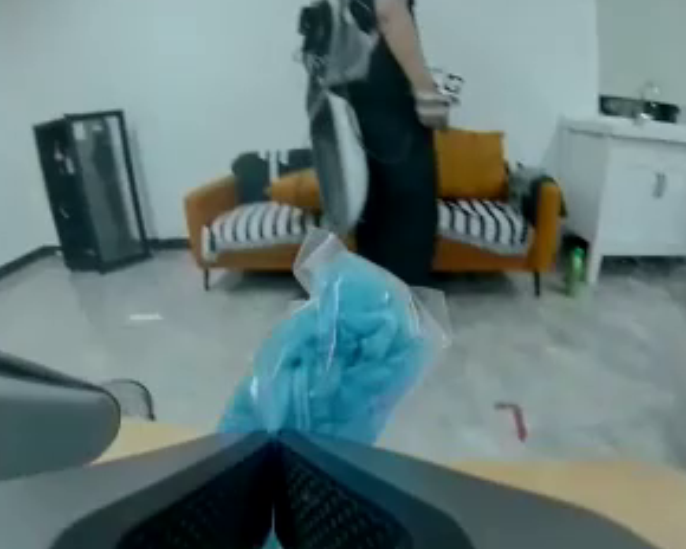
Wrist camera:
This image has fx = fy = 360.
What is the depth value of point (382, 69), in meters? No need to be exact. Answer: 1.05 meters
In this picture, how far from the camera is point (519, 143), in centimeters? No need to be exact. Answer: 193 centimeters
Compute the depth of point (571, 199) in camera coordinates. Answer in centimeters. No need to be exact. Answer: 185 centimeters
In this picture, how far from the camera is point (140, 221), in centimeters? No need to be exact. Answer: 215 centimeters
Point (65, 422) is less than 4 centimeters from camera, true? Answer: no
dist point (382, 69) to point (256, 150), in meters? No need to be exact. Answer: 1.21 meters
